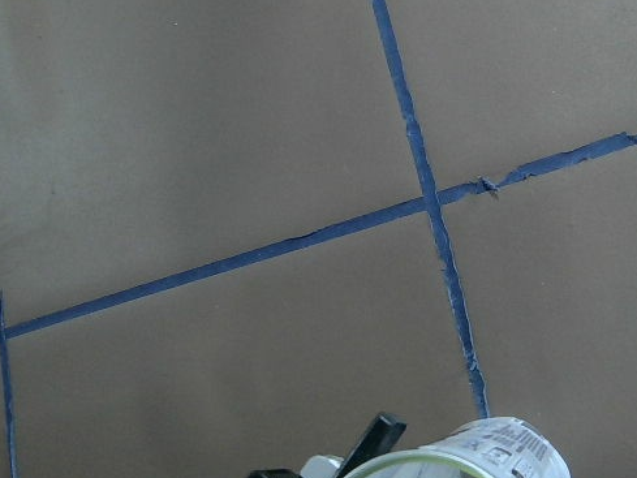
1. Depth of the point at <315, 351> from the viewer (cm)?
Roughly 42.5 cm.
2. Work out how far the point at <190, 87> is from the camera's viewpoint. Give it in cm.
Roughly 50.5 cm.
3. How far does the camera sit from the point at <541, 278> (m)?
Roughly 0.371 m.
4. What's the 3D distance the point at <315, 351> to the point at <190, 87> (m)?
Roughly 0.241 m.
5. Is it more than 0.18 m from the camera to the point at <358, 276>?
Yes.
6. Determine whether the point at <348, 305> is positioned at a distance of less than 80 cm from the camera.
Yes.
